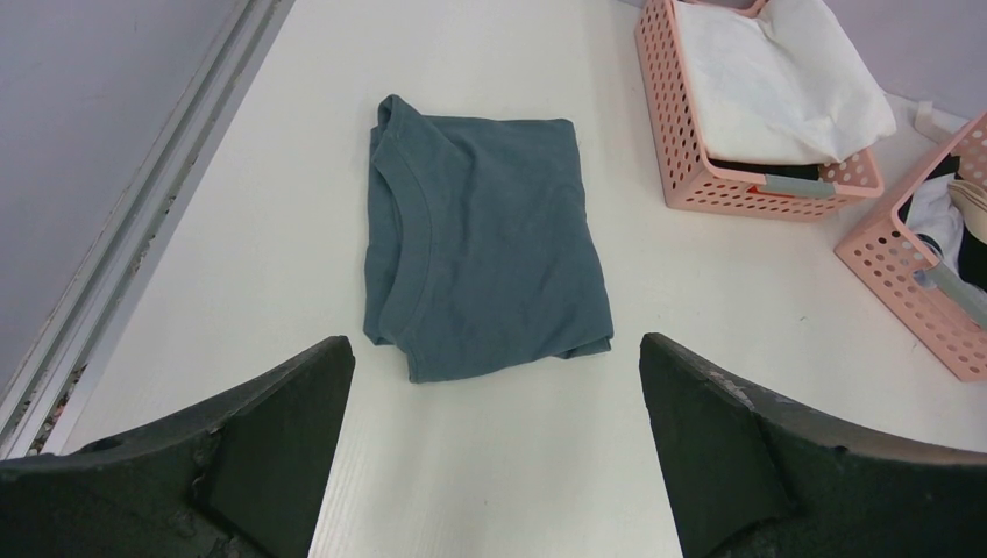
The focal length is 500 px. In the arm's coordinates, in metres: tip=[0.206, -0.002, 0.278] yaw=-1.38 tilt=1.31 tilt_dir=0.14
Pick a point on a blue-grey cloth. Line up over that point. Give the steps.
Blue-grey cloth: pixel (488, 301)
Where the gripper would land: (427, 442)
Offset right in the image ≈ 0.042 m
Offset up in the image ≈ 0.111 m
Image right, in the arm's axes = (cos(yaw), sin(yaw)) = (cos(-1.38), sin(-1.38)) = (0.190, -0.982)
Image up, in the arm's axes = (-sin(yaw), cos(yaw)) = (0.982, 0.190)
Move = offset right * image right + offset up * image up = 0.042 * (0.190, -0.982) + 0.111 * (0.982, 0.190) = (0.117, -0.020) m
New position = tip + move = (0.206, -0.002) + (0.117, -0.020) = (0.323, -0.022) m
Distance to move = sqrt(0.117^2 + (-0.020)^2) = 0.119 m
Already lined up (within 0.02 m)? 0.119 >= 0.02, so no
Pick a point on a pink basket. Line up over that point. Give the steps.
Pink basket: pixel (710, 188)
Where the gripper would land: (427, 442)
Offset right in the image ≈ 0.260 m
Offset up in the image ≈ 0.239 m
Image right, in the arm's axes = (cos(yaw), sin(yaw)) = (cos(-1.38), sin(-1.38)) = (0.190, -0.982)
Image up, in the arm's axes = (-sin(yaw), cos(yaw)) = (0.982, 0.190)
Move = offset right * image right + offset up * image up = 0.260 * (0.190, -0.982) + 0.239 * (0.982, 0.190) = (0.284, -0.210) m
New position = tip + move = (0.206, -0.002) + (0.284, -0.210) = (0.490, -0.212) m
Distance to move = sqrt(0.284^2 + (-0.210)^2) = 0.353 m
Already lined up (within 0.02 m)? 0.353 >= 0.02, so no
